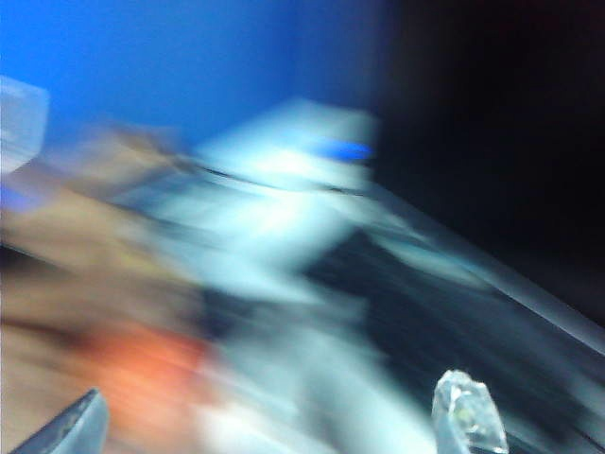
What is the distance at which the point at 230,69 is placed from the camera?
559 millimetres

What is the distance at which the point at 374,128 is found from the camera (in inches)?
16.95

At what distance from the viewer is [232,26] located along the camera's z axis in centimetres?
52.2

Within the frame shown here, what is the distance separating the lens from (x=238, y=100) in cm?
60.1

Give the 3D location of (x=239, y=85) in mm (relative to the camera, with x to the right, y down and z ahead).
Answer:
(-93, -190, 585)

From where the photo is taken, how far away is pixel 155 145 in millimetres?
565

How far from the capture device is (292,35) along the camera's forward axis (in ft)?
1.92

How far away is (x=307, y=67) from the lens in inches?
25.19

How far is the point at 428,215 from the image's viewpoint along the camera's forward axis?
1.443 feet

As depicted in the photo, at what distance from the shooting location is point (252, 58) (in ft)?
1.86
